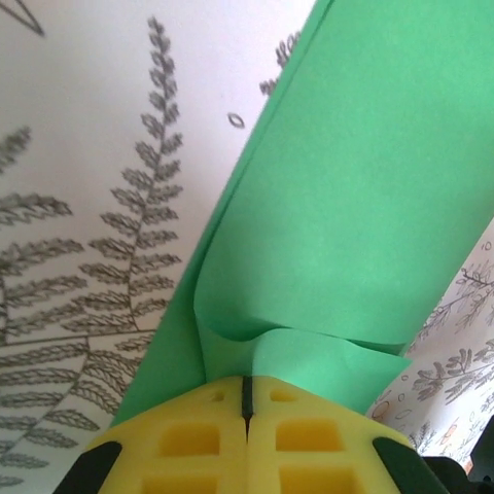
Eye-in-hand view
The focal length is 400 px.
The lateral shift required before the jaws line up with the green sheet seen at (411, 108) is 0.035 m right.
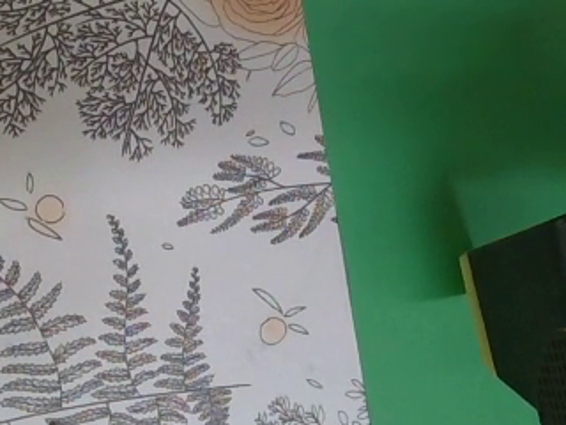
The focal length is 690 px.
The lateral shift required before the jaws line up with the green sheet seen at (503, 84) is 0.105 m right.
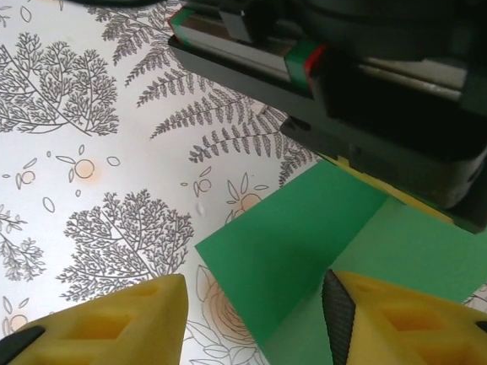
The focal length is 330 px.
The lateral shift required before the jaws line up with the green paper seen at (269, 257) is 0.006 m right.
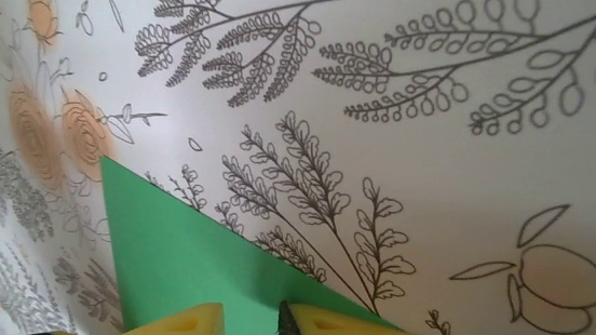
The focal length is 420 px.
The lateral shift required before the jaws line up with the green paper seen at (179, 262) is 0.021 m left.
